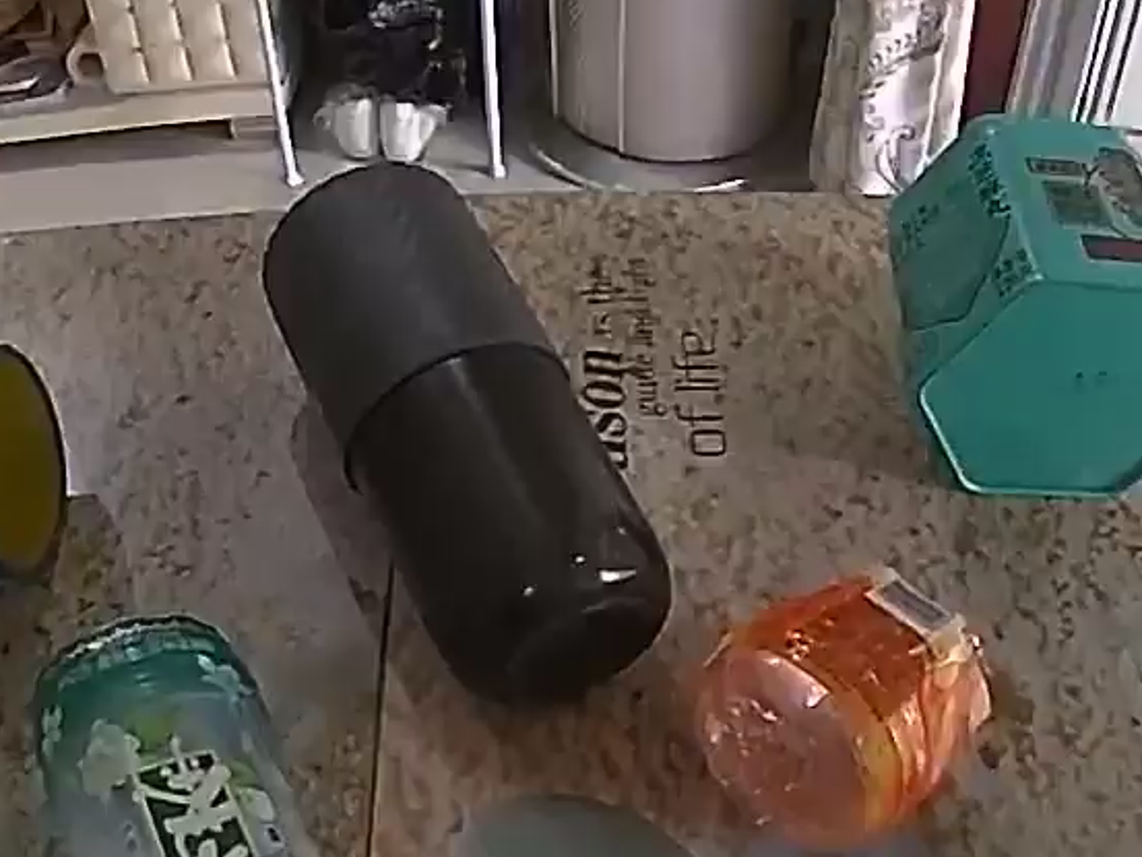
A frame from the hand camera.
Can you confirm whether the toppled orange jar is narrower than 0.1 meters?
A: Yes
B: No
A
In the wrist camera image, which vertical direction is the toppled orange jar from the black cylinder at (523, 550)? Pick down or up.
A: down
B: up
A
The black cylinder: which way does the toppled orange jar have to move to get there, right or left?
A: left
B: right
A
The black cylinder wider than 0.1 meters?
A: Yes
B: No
B
